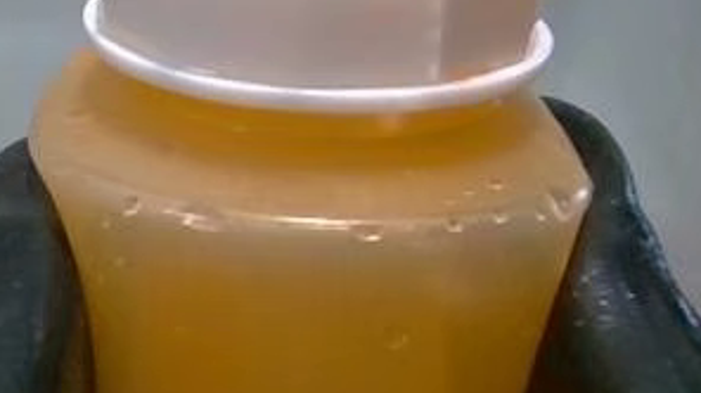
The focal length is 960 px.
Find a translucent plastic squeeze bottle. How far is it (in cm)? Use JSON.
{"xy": [320, 195], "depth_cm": 6.1}
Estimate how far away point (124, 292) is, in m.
0.066
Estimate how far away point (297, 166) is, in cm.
6.2
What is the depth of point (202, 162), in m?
0.063
